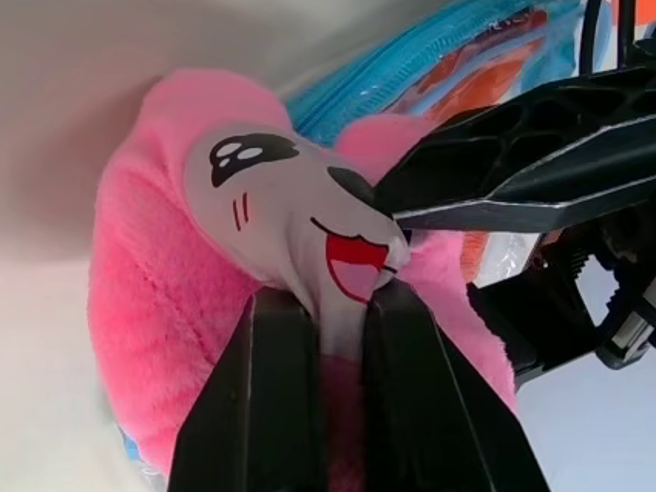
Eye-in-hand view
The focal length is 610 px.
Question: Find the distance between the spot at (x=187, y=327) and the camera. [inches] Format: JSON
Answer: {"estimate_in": 3.8}

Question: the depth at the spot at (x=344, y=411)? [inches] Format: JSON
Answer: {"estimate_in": 3.0}

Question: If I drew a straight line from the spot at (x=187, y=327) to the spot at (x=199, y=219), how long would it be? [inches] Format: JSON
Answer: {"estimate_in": 0.7}

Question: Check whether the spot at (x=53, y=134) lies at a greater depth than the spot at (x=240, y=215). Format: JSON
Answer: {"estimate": true}

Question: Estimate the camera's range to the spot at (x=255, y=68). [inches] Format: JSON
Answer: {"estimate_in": 6.4}

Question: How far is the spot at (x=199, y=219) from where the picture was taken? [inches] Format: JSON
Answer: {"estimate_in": 3.8}

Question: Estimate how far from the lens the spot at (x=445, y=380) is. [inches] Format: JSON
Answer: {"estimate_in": 2.6}

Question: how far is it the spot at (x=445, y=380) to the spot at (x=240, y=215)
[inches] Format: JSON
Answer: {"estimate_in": 1.5}

